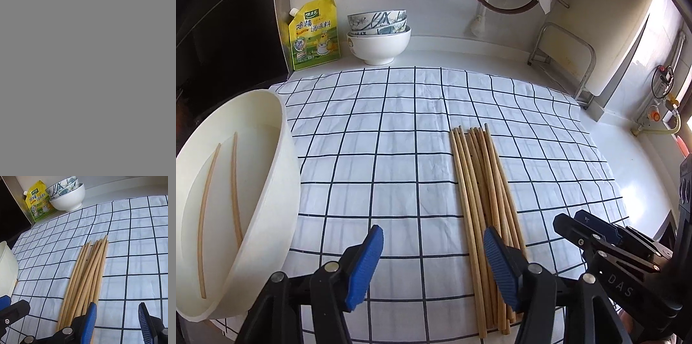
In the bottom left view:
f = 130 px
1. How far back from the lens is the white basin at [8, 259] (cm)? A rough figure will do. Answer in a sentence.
In this image, the depth of the white basin at [8, 259] is roughly 29 centimeters.
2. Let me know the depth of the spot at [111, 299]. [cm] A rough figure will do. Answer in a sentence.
Relative to the camera, the spot at [111, 299] sits at a depth of 16 centimeters.
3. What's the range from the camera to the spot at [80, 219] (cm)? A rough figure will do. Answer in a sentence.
The estimated depth of the spot at [80, 219] from the camera is 35 centimeters.
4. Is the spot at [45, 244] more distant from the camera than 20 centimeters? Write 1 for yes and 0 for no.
1
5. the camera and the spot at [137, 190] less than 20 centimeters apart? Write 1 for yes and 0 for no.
0
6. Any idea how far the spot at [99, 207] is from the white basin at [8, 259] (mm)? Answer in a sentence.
The straight-line distance between the spot at [99, 207] and the white basin at [8, 259] is 271 millimeters.
